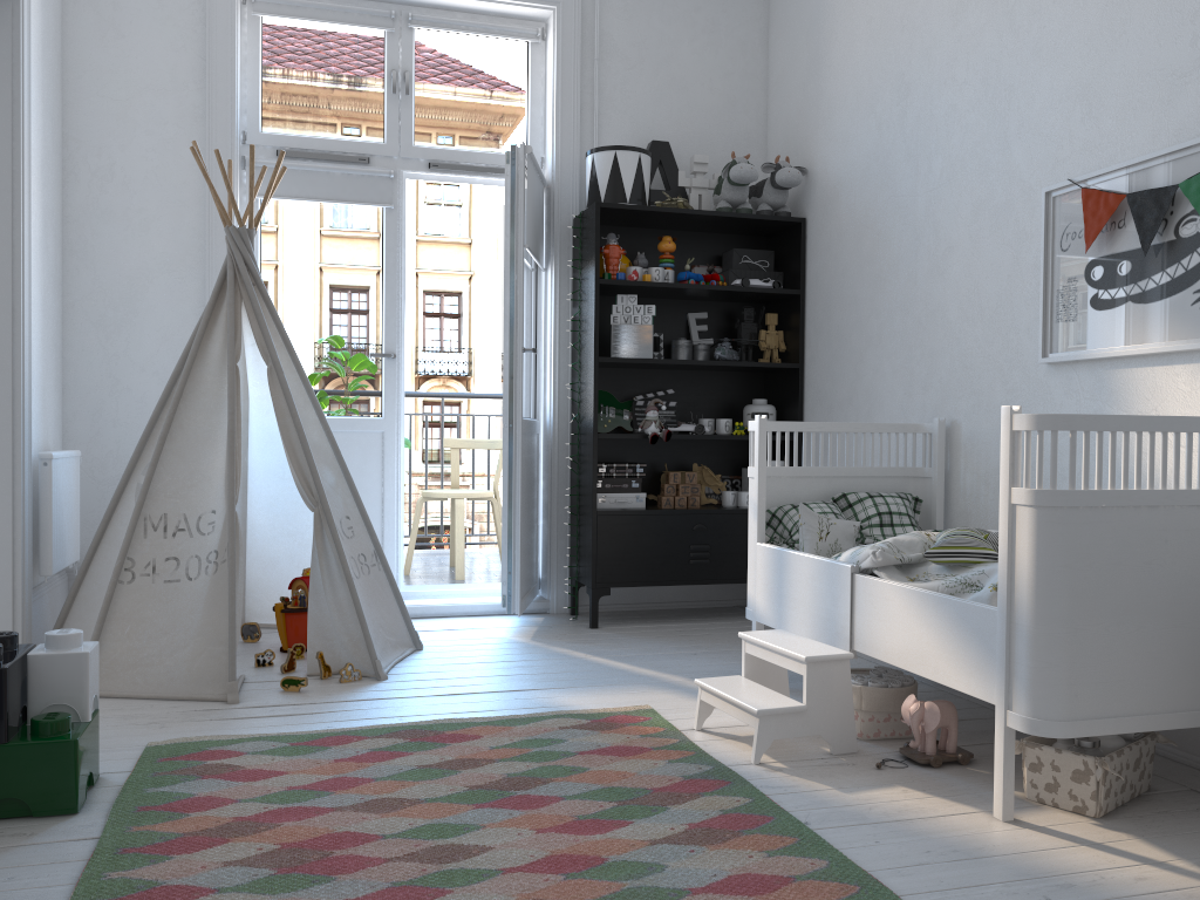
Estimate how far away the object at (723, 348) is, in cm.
439.0
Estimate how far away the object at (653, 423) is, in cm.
415.1
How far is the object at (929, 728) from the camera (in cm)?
246.2
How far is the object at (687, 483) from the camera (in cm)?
444.5
